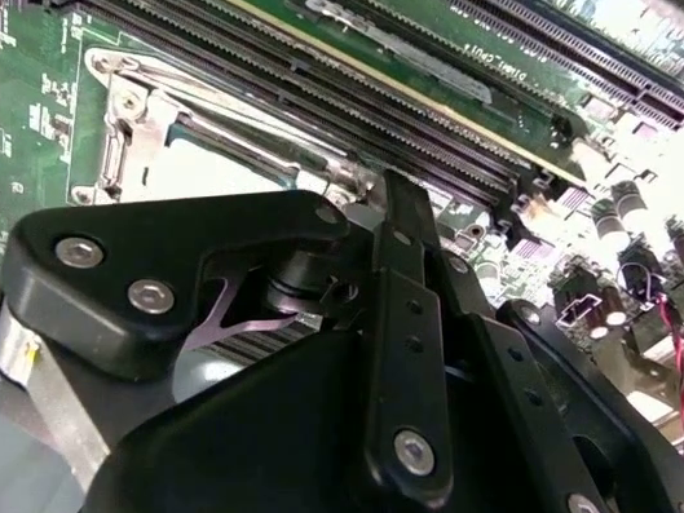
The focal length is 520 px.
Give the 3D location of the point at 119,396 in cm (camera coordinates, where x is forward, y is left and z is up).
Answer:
(7.0, 3.0, -1.9)

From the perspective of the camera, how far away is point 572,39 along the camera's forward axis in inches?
4.44

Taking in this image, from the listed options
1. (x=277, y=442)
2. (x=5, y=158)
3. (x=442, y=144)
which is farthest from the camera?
(x=5, y=158)

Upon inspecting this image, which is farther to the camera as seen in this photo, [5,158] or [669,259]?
[5,158]

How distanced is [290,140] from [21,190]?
112 mm

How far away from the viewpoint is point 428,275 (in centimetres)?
12.0

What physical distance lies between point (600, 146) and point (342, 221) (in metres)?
0.078

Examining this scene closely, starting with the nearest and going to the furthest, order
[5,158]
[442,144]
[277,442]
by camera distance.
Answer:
[277,442], [442,144], [5,158]

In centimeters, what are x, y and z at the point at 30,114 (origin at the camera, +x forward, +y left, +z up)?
(16.9, 10.3, 4.7)

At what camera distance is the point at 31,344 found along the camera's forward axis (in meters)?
0.073

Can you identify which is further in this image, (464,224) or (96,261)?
(464,224)

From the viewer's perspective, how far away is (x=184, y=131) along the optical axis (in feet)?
0.507

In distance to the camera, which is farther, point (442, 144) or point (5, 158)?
point (5, 158)

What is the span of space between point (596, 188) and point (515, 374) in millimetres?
86

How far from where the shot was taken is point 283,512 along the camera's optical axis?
0.190 ft

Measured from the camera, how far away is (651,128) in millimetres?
132

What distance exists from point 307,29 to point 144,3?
0.060 meters

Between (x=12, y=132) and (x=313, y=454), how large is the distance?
0.554 feet

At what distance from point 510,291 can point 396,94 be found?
0.086 metres

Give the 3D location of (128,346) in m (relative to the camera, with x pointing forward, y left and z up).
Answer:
(0.068, 0.028, -0.012)

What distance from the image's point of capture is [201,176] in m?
0.163

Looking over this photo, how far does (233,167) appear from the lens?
0.518 ft

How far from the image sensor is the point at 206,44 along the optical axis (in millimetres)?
140
